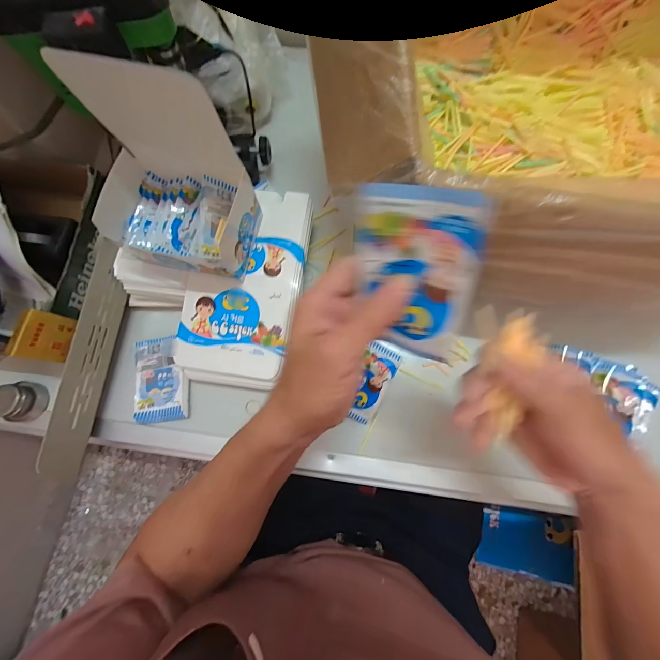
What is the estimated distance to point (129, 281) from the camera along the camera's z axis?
40.3 centimetres

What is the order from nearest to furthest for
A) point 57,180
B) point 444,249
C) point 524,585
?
point 444,249, point 57,180, point 524,585

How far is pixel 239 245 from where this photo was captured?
0.356 meters

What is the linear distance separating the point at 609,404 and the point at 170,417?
55.0 cm

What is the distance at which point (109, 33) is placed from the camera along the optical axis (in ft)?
0.931

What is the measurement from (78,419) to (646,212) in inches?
23.15

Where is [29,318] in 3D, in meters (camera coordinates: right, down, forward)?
(-0.326, -0.013, 0.327)

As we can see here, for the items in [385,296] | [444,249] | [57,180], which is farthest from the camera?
[57,180]

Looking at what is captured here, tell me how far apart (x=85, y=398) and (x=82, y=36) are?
0.370 metres

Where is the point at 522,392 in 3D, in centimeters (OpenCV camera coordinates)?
(13.9, 4.5, 21.8)

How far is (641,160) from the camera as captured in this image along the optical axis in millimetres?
325

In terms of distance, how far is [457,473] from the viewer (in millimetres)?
398

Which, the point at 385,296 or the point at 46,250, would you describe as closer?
the point at 385,296

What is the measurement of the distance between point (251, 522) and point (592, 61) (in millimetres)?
607

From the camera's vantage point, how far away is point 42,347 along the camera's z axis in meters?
0.348

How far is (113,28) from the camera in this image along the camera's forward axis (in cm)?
28.6

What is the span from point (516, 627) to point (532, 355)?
115.8 cm

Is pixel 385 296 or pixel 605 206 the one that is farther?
pixel 605 206

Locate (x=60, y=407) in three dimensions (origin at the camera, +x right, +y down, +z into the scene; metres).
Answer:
(-0.304, 0.087, 0.341)

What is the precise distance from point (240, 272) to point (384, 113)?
0.228 meters

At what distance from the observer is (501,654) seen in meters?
0.881

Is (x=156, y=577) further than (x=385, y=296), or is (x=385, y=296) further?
(x=156, y=577)

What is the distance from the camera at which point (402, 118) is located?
0.738 ft
